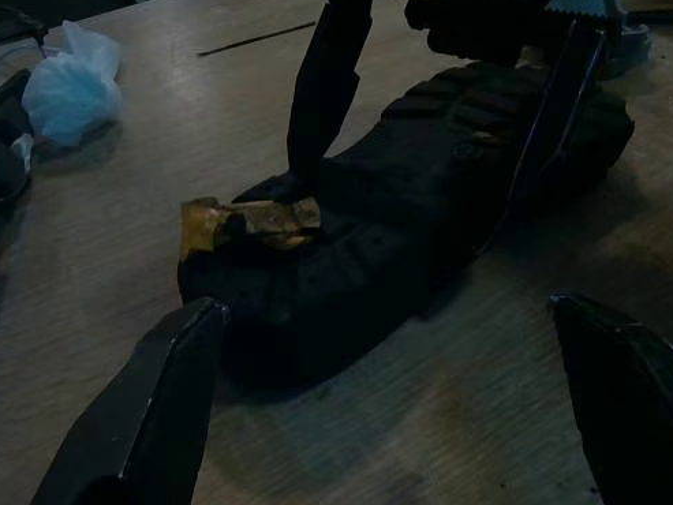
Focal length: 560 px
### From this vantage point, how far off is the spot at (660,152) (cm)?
around 25.4 centimeters

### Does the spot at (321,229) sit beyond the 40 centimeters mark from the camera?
no

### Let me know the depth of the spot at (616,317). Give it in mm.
around 90 millimeters

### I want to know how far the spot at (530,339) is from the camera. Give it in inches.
around 7.4 inches

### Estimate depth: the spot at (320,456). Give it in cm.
around 16.5 centimeters

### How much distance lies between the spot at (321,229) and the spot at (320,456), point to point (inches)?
around 2.9 inches

